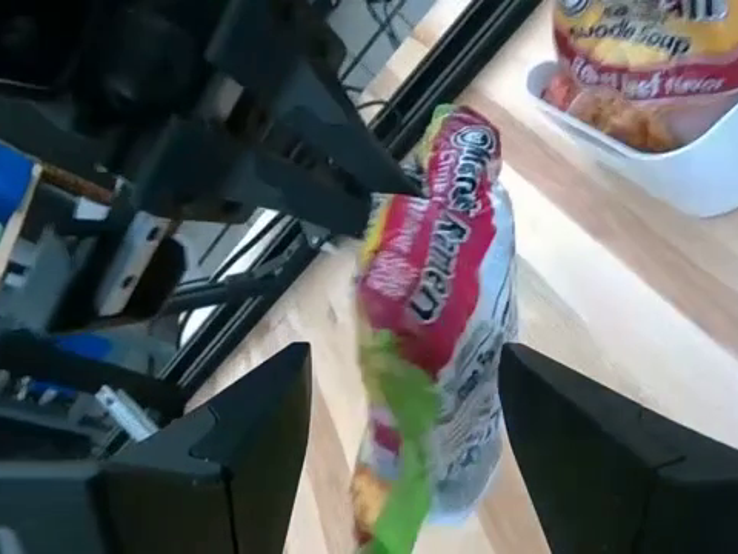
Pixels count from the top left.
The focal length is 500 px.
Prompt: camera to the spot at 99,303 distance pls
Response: ~17.0 centimetres

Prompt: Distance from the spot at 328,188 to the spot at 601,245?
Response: ~25.9 centimetres

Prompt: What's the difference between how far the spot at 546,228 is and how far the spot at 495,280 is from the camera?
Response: ~24.4 centimetres

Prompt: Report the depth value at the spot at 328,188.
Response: ~15.1 centimetres

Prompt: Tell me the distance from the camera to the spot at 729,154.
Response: ~25.7 centimetres

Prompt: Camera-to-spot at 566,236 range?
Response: ~36.6 centimetres

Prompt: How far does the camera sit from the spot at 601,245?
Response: ~34.4 centimetres

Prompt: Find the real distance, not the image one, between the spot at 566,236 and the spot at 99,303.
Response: ~31.1 centimetres

